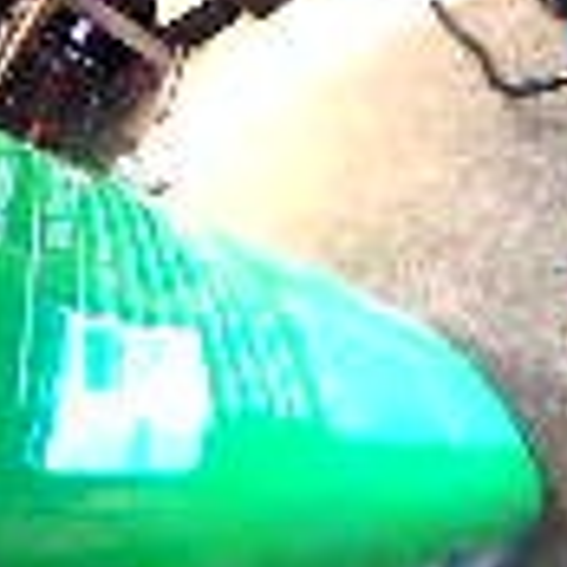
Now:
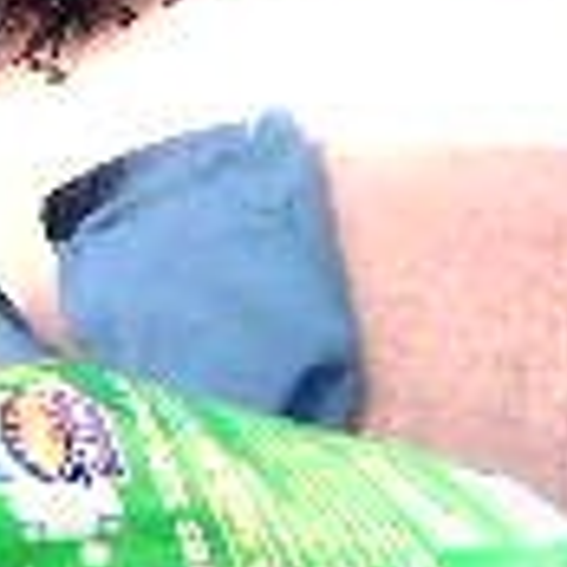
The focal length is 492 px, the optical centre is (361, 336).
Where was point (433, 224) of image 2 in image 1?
[240, 214]
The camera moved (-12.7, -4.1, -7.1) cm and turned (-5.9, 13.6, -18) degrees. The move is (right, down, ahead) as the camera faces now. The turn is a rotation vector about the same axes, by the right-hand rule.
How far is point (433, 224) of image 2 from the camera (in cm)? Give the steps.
Match in image 1: (240, 214)
Lens distortion: small
Without the rotation = (240, 214) rotated by (5.9, -13.6, 18) degrees = (160, 91)
Disparity in x = 160 - 433 = -273 px
Pixels from centre = 160 - 361 = -201 px
Depth = (focal length * move right - pixels from centre * move ahead) / disparity = (492 * (-12.7) - (-201) * (-7.1)) / (-273) = (-6248.4 - 1427.1) / (-273) = -7675.5 / (-273) = 28.1 cm
